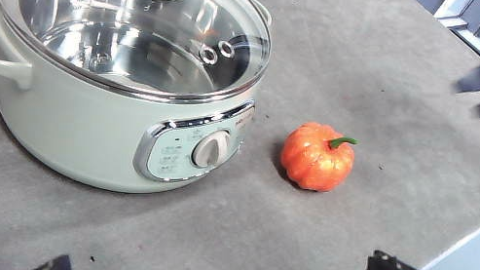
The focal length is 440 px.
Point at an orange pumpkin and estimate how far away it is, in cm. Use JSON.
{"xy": [316, 155], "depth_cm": 48.2}
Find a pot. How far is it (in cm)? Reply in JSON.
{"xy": [143, 96], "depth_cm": 32.2}
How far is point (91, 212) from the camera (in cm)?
40.7
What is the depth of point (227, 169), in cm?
49.5
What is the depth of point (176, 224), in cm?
42.7
